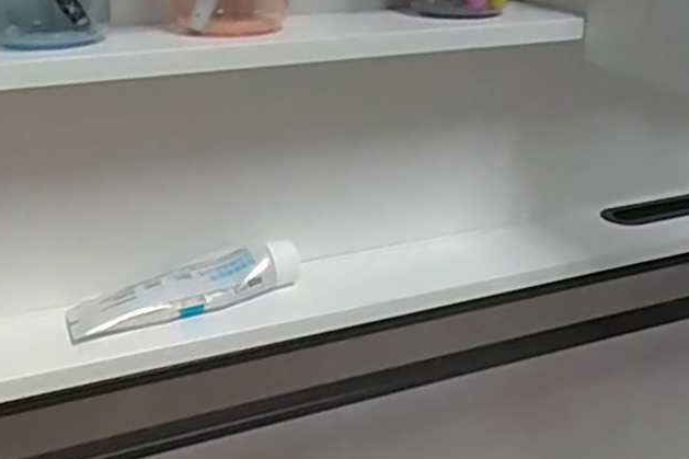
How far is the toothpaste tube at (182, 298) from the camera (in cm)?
55.4
